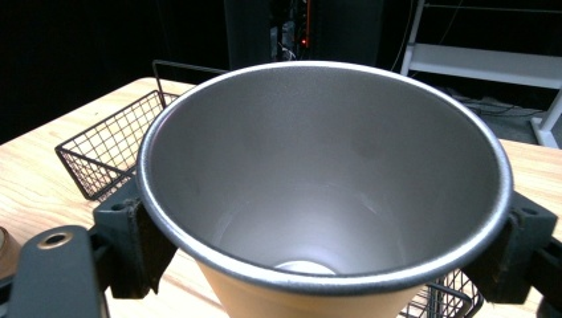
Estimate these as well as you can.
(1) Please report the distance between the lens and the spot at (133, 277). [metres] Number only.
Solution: 0.071
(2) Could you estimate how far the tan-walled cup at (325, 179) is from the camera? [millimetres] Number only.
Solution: 121
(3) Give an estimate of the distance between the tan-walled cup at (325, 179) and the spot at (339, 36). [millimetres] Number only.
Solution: 1669
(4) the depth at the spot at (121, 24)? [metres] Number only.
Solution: 1.296
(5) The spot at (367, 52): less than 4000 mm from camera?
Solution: Yep
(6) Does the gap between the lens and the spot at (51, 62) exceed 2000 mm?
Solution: Nope
